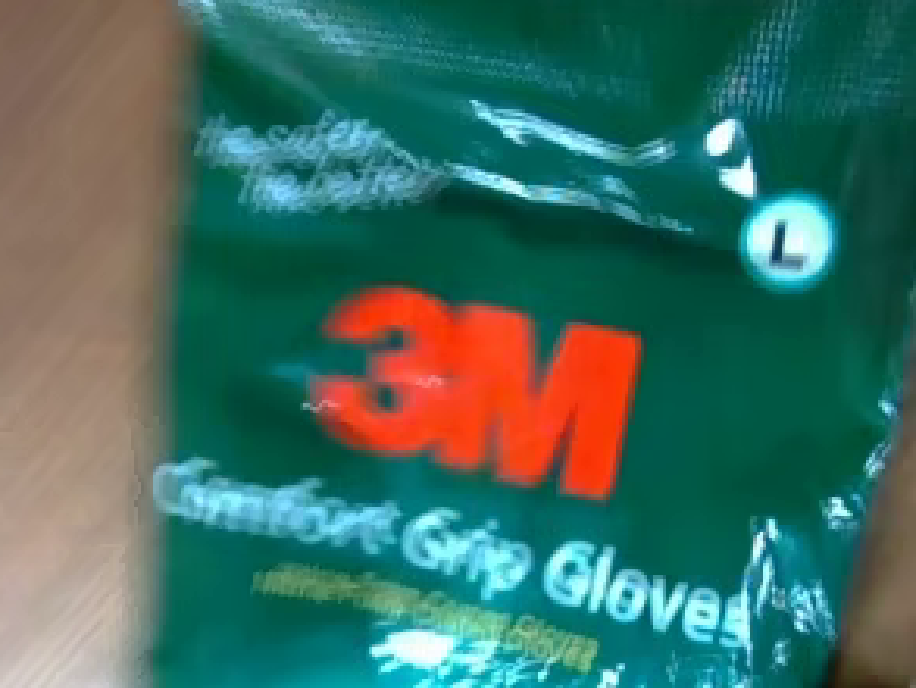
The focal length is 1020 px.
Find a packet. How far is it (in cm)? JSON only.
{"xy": [564, 154], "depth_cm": 18.2}
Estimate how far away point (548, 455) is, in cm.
18.4
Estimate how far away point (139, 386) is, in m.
0.211
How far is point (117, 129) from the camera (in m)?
0.206
